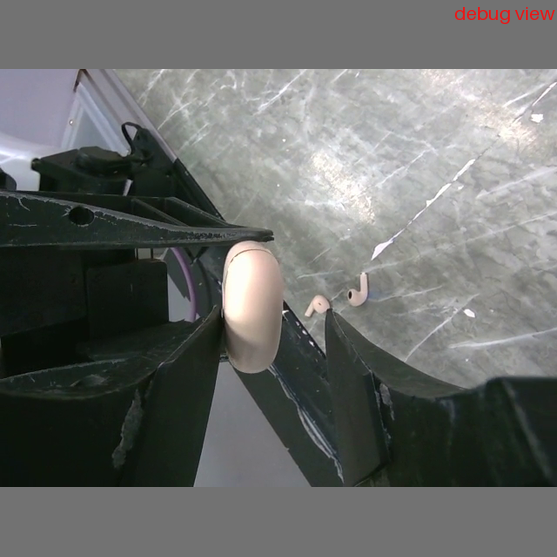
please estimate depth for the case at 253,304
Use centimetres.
13.1
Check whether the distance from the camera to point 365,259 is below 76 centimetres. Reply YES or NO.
YES
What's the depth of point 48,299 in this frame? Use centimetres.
15.7
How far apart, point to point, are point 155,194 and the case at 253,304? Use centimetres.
33.0
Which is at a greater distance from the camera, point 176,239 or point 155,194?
point 155,194
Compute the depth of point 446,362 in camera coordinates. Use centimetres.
27.9
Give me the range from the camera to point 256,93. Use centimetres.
35.8
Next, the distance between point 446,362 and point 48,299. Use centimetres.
27.8
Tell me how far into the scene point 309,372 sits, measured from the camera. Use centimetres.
35.9
